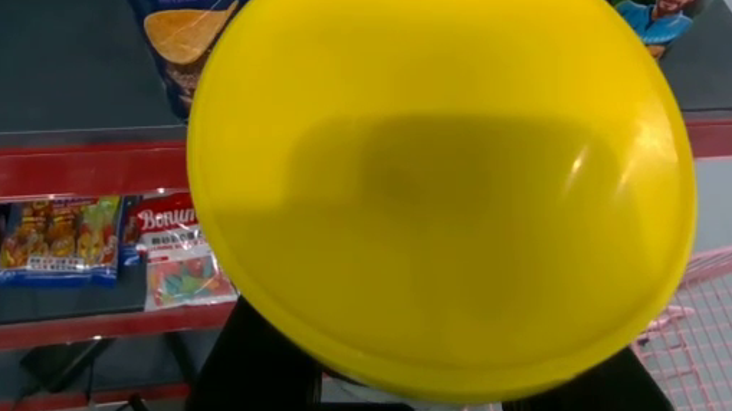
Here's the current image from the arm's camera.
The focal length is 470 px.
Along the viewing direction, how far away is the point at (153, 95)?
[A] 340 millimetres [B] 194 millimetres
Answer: [A] 340 millimetres
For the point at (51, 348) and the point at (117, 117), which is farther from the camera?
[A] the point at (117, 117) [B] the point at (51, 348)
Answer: [B] the point at (51, 348)
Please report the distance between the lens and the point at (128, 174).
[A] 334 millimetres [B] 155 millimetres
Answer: [A] 334 millimetres
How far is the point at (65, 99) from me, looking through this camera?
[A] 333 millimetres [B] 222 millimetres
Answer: [A] 333 millimetres
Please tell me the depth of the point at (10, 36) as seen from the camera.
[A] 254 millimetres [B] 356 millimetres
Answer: [B] 356 millimetres
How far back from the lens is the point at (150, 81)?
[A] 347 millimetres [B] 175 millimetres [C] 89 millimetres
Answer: [A] 347 millimetres
